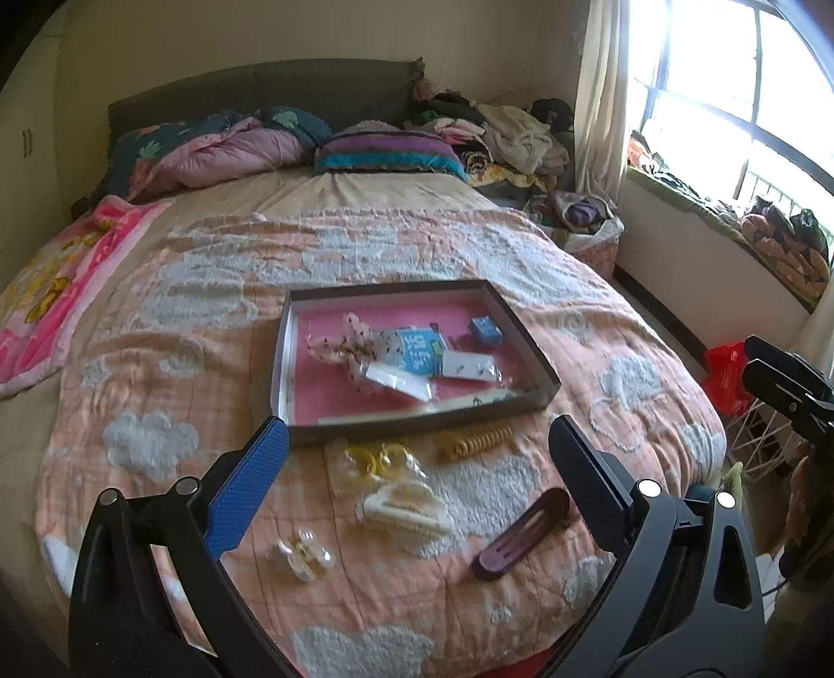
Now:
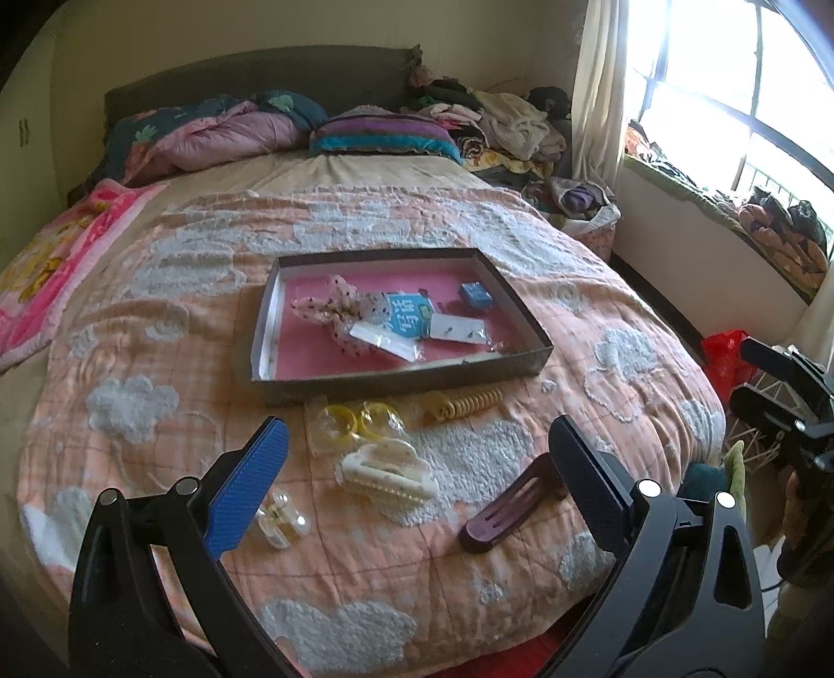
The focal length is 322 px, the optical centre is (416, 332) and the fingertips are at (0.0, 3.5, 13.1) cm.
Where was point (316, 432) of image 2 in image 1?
[337, 473]
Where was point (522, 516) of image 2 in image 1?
[530, 546]
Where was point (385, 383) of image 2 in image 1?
[401, 424]
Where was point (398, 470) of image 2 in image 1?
[416, 508]
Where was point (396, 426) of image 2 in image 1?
[414, 466]
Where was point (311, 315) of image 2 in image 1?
[326, 355]
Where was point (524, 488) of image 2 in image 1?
[532, 520]
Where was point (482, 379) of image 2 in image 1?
[493, 416]
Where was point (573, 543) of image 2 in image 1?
[576, 568]
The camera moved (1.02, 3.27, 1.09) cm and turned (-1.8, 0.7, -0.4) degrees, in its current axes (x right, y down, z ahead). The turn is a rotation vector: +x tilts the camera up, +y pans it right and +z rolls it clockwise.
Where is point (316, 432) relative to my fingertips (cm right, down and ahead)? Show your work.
Same point in image 1: (337, 473)
Lens distortion: too large to triangulate
Depth ≈ 24.9 cm
Right of the camera ≈ -8.3 cm
Down from the camera ≈ 8.3 cm
Offset = (right, down, depth) − fingertips = (-8.3, 8.3, 24.9) − (0.0, 3.5, 13.1) = (-8.3, 4.8, 11.8) cm
Between the fingers? no
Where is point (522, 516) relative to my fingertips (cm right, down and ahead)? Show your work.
Same point in image 1: (530, 546)
Lens distortion: too large to triangulate
Depth ≈ 21.8 cm
Right of the camera ≈ 8.6 cm
Down from the camera ≈ 14.9 cm
Offset = (right, down, depth) − fingertips = (8.6, 14.9, 21.8) − (0.0, 3.5, 13.1) = (8.6, 11.4, 8.7) cm
Between the fingers? no
